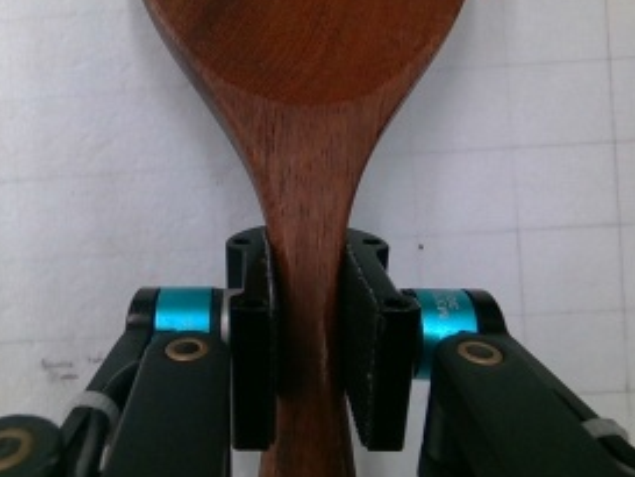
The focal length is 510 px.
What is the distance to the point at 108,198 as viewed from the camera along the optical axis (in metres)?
0.117

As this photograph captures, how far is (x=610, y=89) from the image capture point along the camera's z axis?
0.423ft

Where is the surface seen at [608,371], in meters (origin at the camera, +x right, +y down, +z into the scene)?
(0.068, 0.032, 0.128)

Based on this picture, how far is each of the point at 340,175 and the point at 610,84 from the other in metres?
0.082

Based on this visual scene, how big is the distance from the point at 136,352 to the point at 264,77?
0.159ft

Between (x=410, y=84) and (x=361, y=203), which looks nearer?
(x=410, y=84)

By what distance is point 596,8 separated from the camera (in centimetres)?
12.9

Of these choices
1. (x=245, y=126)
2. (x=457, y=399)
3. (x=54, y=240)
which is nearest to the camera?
(x=457, y=399)

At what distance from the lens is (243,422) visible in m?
0.072

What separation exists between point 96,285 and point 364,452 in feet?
0.242

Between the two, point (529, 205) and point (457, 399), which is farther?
point (529, 205)

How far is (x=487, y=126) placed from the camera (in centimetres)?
12.6

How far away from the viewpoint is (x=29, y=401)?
0.114 meters

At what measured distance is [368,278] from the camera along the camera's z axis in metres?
0.077

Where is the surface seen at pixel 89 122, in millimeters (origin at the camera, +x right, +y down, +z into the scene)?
(-55, -28, 116)

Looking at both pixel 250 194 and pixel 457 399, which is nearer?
pixel 457 399

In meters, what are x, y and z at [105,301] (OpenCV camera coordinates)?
(-0.051, 0.015, 0.116)

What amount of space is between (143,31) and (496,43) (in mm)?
84

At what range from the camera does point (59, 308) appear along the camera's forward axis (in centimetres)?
11.5

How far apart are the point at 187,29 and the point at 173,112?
38mm

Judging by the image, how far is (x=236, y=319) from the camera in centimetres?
6.9

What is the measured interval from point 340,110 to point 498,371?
4.6cm

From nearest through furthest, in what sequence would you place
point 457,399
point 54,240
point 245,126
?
point 457,399
point 245,126
point 54,240
